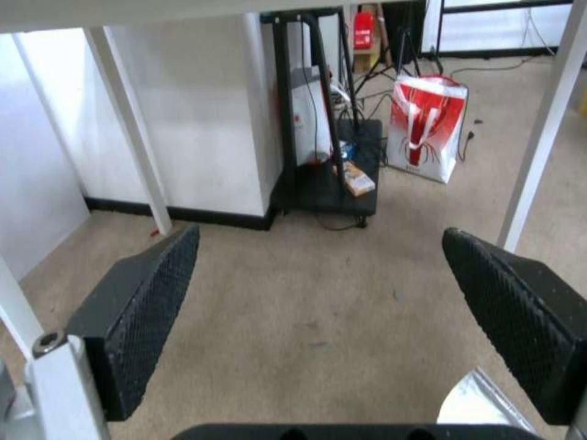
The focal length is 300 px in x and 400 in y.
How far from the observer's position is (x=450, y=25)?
235.0 centimetres

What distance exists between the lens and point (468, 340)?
0.760m

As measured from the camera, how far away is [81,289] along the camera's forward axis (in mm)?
1034

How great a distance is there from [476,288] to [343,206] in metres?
0.998

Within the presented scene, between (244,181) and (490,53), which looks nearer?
(244,181)

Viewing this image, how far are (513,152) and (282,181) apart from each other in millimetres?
1098

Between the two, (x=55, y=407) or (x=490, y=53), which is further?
(x=490, y=53)

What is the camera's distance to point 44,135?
114.9 cm

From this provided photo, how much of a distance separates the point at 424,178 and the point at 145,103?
3.715 feet

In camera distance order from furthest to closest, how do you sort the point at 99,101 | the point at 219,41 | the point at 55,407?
the point at 99,101
the point at 219,41
the point at 55,407

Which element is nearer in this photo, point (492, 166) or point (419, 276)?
point (419, 276)

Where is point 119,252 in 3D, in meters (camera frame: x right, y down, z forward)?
(-0.671, 0.087, 1.147)

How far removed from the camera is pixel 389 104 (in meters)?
1.866

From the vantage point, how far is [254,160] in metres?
1.026

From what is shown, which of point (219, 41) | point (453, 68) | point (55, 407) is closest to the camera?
point (55, 407)

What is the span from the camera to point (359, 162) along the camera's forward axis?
1248mm

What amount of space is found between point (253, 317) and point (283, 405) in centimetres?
23.4

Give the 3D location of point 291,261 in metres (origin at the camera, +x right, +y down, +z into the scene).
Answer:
(-0.005, 0.099, 1.022)

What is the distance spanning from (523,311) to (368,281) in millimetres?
880

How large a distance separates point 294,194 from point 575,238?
3.121ft

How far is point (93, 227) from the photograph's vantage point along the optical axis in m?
1.278

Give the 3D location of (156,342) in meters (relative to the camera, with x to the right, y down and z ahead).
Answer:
(-0.039, 0.026, 0.086)

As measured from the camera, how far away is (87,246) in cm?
119.8
